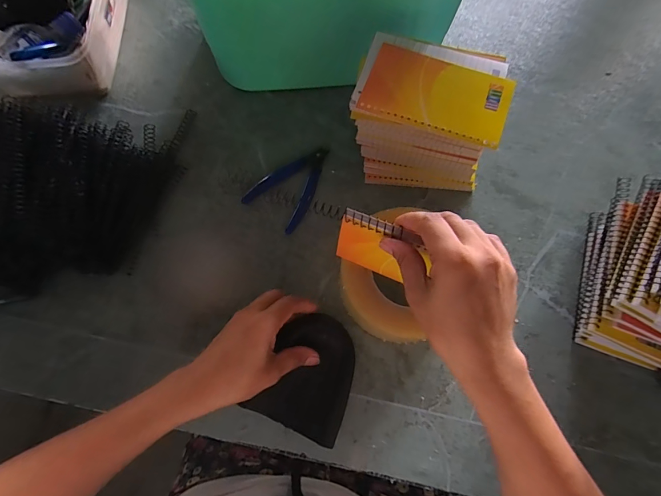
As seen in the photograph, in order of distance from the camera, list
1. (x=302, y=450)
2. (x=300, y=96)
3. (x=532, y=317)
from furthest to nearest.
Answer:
(x=300, y=96), (x=532, y=317), (x=302, y=450)

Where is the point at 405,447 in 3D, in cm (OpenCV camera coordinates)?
(7.1, 19.0, 34.1)

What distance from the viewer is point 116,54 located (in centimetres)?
48.2

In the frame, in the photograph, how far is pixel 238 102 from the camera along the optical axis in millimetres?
470

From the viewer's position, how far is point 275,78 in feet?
1.45

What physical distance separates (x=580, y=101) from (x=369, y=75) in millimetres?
338

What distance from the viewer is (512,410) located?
0.22m

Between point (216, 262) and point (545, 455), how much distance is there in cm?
33.0

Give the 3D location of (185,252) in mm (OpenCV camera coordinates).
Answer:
(-161, 5, 396)

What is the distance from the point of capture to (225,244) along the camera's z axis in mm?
400

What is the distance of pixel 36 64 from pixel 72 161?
13.3 cm

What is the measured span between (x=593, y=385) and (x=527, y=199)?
8.33 inches

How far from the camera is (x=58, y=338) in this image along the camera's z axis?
366 millimetres

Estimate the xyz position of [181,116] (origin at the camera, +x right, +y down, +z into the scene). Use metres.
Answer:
(-0.191, -0.169, 0.456)

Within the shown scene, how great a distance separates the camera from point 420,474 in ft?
1.09

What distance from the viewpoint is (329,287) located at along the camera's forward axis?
0.39 metres

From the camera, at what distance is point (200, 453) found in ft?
1.55

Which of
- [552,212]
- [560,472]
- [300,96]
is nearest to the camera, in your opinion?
[560,472]

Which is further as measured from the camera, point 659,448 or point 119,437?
point 659,448

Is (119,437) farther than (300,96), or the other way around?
(300,96)

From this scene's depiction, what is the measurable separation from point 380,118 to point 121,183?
0.29m

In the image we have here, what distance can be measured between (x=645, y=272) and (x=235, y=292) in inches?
14.93

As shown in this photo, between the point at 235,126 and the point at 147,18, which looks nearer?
the point at 235,126
